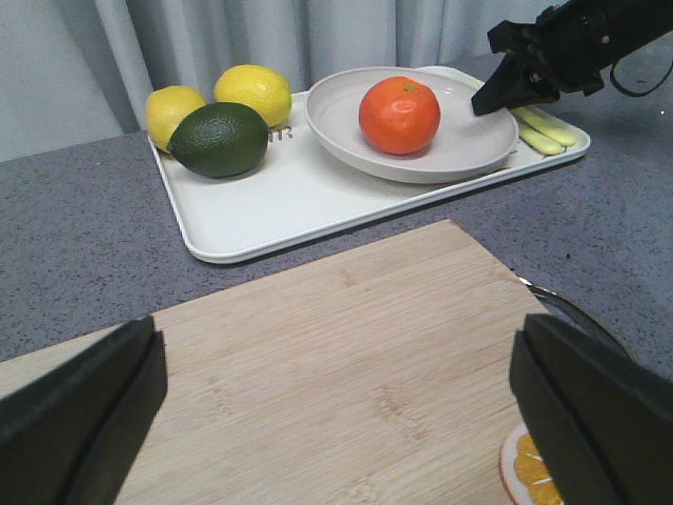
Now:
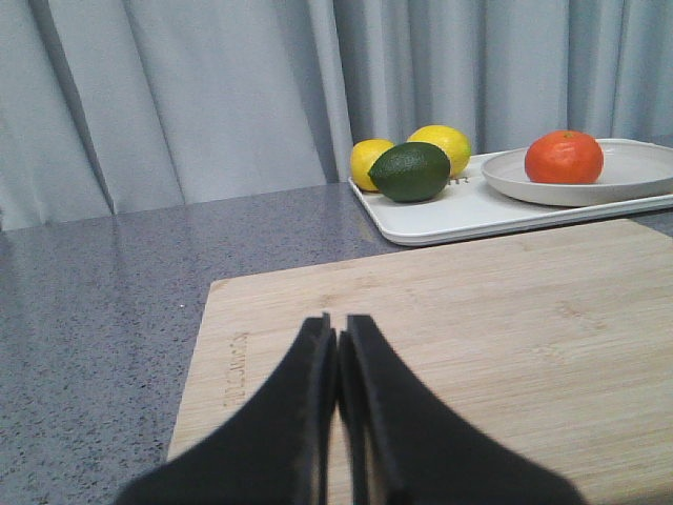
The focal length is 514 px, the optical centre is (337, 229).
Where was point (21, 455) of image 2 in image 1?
out of view
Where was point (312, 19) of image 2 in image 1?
out of view
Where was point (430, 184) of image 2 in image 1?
[245, 157]
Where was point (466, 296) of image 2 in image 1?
[280, 386]
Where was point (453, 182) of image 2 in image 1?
[276, 136]
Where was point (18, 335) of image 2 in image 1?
out of view
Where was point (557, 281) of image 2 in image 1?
[379, 345]
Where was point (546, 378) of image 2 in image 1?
out of view
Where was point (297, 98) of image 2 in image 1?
[59, 26]
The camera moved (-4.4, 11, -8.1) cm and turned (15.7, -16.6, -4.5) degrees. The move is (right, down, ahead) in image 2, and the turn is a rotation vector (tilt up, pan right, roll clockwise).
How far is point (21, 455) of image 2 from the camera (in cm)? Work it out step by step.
Same point in image 1: out of view, so can't triangulate
Depth: about 24.9 cm
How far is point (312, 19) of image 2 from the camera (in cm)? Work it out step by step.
Same point in image 1: out of view, so can't triangulate
Depth: about 64.8 cm
